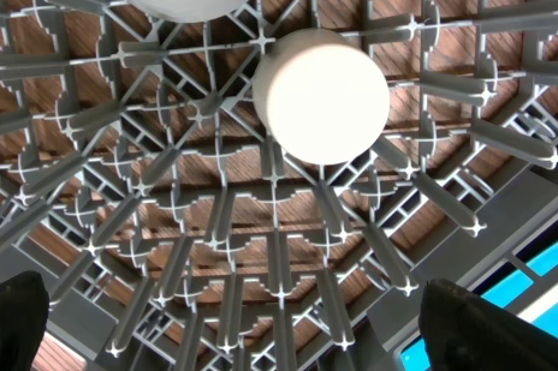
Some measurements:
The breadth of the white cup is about 6.9 cm.
